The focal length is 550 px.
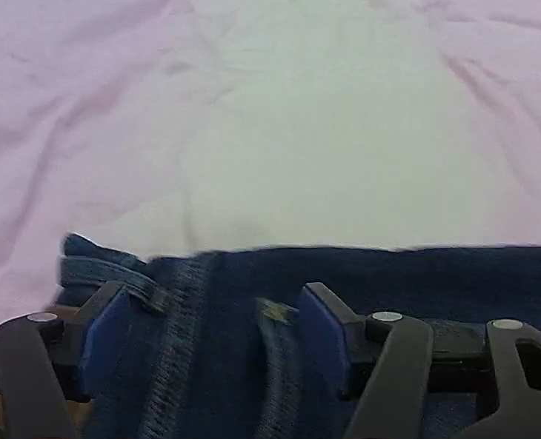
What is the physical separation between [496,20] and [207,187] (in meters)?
0.328

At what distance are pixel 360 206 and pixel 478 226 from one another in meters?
0.073

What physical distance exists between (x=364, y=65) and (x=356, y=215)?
163 millimetres

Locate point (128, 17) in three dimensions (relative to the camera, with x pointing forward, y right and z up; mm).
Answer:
(466, -127, 182)

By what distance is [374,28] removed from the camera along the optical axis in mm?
467

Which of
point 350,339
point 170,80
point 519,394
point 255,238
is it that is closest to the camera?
point 519,394

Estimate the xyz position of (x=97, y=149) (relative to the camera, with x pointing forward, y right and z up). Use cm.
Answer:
(35.8, -11.6, 4.7)

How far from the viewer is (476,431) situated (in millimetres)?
67

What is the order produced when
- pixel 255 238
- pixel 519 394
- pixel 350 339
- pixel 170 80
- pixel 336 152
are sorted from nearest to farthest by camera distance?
pixel 519 394
pixel 350 339
pixel 255 238
pixel 336 152
pixel 170 80

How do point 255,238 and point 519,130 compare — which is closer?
point 255,238

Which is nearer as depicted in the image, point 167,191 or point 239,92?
point 167,191

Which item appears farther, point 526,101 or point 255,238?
point 526,101

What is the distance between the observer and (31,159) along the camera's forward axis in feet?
1.127

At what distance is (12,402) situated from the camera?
71 mm

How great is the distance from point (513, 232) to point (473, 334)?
23.2 centimetres

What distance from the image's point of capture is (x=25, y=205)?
0.324 m

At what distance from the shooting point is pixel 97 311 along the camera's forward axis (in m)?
0.108

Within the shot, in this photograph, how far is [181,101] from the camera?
0.393 m

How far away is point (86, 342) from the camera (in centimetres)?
9.6

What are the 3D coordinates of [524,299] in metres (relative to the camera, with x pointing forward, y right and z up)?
(0.235, 0.117, -0.039)

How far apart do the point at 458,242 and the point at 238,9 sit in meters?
0.324

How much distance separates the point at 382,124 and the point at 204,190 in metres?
0.136

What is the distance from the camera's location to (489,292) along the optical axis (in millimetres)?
236
